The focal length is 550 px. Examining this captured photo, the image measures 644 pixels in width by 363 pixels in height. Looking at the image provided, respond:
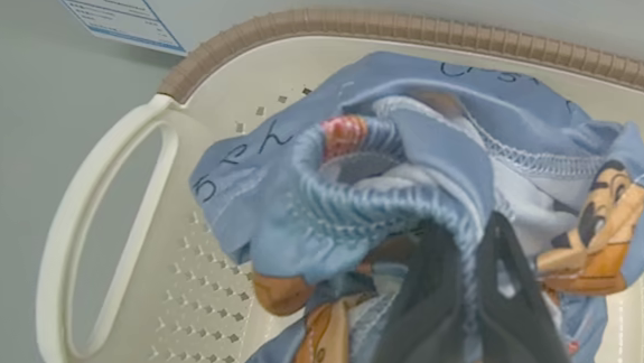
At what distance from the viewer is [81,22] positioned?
15.30 inches

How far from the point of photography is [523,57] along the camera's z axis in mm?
226

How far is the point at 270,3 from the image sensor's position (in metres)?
0.283

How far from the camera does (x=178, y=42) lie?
0.368 meters
